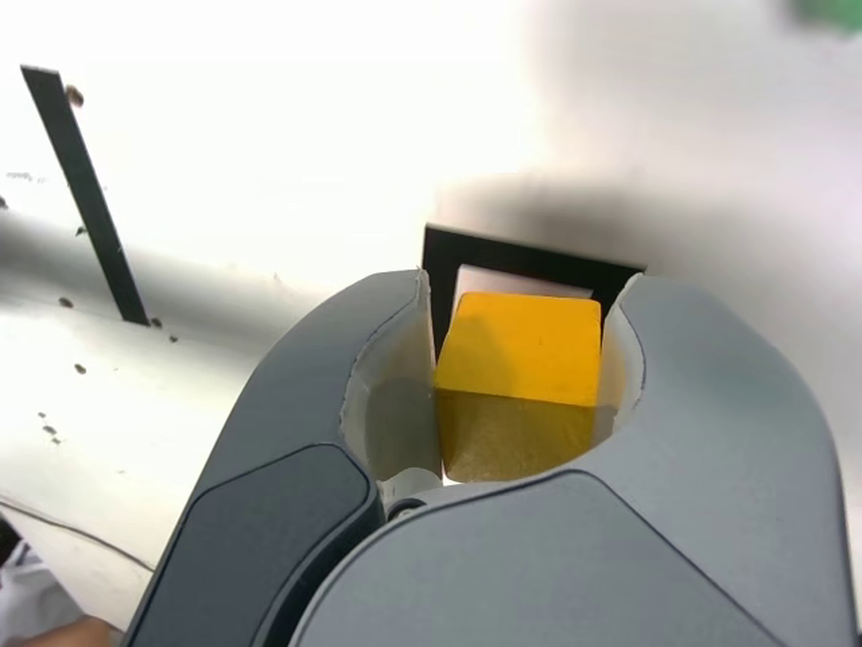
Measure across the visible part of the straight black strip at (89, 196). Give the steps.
Real size: about 14.7 cm
Edge pixels: (38, 68), (141, 323)
Size in the image = sqrt((141 - 38)^2 + (323 - 68)^2) = 275 px
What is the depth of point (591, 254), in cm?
22.6
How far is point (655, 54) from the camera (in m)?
0.17
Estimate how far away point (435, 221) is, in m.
0.23
